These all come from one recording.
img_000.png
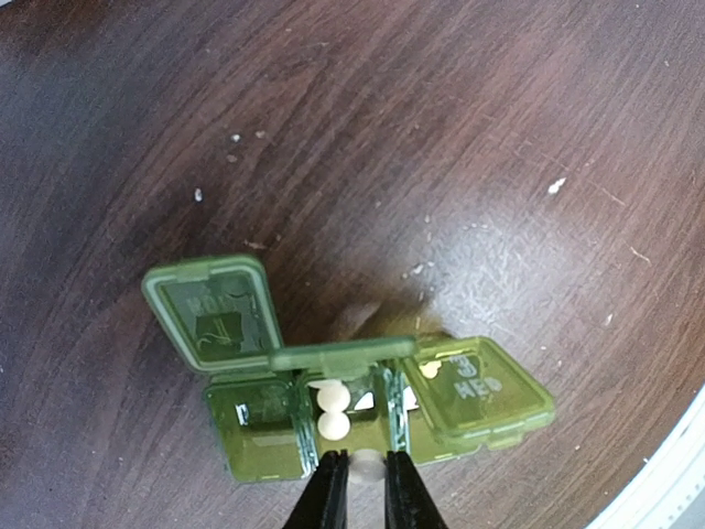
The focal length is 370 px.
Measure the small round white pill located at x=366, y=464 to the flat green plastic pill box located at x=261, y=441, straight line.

1.9 inches

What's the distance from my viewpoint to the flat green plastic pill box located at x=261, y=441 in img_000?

4.7 inches

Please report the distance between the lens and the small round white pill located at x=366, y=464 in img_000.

3.5 inches

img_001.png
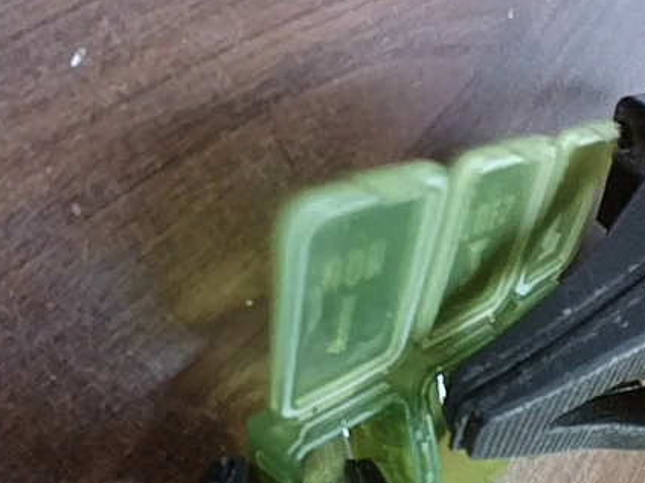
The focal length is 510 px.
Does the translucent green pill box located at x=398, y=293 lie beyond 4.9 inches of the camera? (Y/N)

N

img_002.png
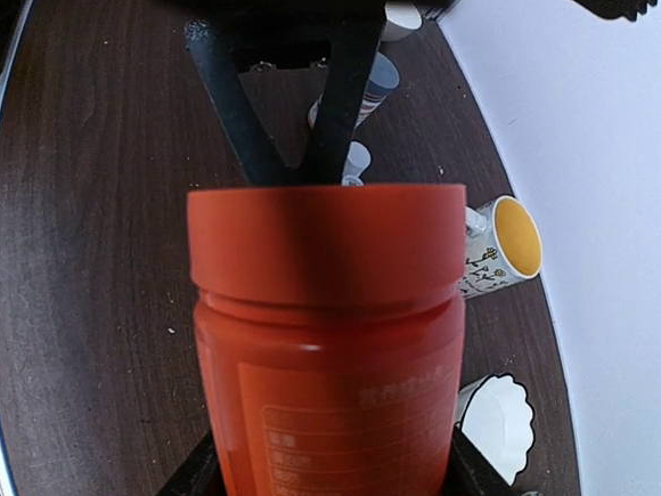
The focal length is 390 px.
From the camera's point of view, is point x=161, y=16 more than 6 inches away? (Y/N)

Y

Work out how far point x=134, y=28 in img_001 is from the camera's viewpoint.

3.5 inches

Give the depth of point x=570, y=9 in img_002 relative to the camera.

18.9 inches

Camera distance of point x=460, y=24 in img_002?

26.6 inches

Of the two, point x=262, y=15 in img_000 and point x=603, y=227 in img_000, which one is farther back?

Point x=603, y=227 in img_000

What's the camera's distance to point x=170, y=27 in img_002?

14.7 inches

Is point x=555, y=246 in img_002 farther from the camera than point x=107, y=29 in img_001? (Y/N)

Y

